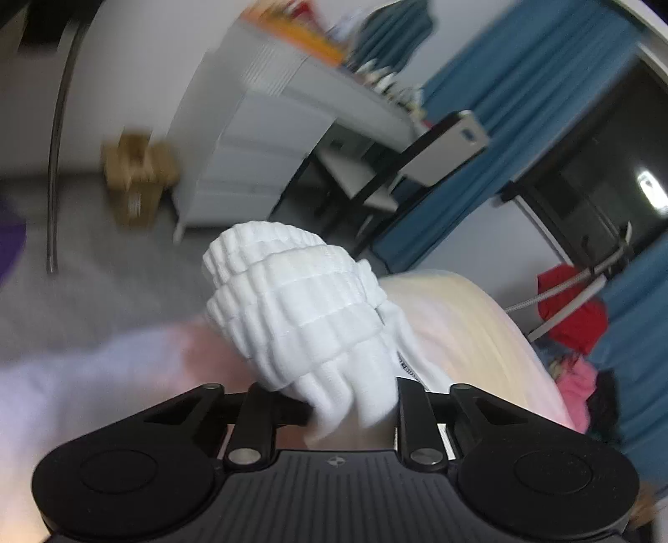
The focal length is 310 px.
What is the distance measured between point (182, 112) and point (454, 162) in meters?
1.17

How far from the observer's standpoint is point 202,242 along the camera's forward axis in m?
1.19

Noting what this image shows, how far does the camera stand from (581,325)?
1068 mm

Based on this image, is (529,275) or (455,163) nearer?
(455,163)

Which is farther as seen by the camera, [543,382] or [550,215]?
[550,215]

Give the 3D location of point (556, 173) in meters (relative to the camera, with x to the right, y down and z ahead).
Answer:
(1.325, -0.715, 1.436)

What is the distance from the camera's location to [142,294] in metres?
0.89

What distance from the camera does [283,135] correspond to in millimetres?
946

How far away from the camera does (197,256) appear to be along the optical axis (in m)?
1.13

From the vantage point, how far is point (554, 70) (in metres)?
1.14

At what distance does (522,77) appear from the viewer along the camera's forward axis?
1308 mm

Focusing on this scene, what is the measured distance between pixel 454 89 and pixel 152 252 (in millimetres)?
1959

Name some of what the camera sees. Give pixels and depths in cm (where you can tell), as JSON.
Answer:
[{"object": "bed", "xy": [480, 326], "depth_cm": 51.9}, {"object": "garment", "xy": [292, 305]}, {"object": "cardboard box", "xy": [138, 176], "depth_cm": 82.3}]

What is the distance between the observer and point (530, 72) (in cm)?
127.2

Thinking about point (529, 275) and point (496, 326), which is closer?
point (496, 326)

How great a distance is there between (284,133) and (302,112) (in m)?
0.09

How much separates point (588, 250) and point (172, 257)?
2.08 meters

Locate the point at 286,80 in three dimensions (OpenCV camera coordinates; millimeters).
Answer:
(-154, -633, 770)
